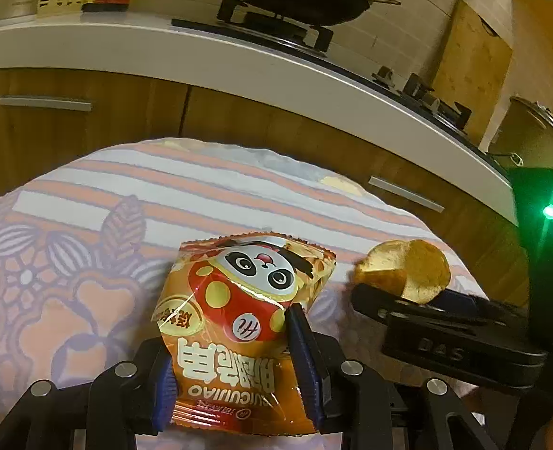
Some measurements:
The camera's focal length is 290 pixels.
**Question:** Camera-to-spot at (228, 369) range? (in cm) Roughly is fine. Tell me briefly.
**Answer:** About 10 centimetres.

**Question:** What's the depth of the spot at (247, 1) in this frame? (in cm) Roughly is fine. Tell me briefly.
**Answer:** Somewhere near 41 centimetres.

**Question:** Which of these is closer to the viewer: the spot at (186, 16) or the spot at (95, 53)? Tell me briefly.
**Answer:** The spot at (95, 53) is closer.

**Question:** How far away from the viewer does the spot at (257, 83) sit? (in cm) Roughly is fine. Tell me briefly.
**Answer:** Depth: 26 centimetres.

**Question:** Let me know the depth of the spot at (257, 8). (in cm) Roughly is fine. Tell me briefly.
**Answer:** 45 centimetres, roughly.

**Question:** How much distance separates the camera from the spot at (363, 224)? (in cm) Roughly is fine. Tell me briefly.
**Answer:** Roughly 27 centimetres.

**Question:** Checking: how far is the spot at (186, 16) from the spot at (257, 8)? (in cm) Roughly is fine. Tell me briefly.
**Answer:** Around 32 centimetres, point to point.

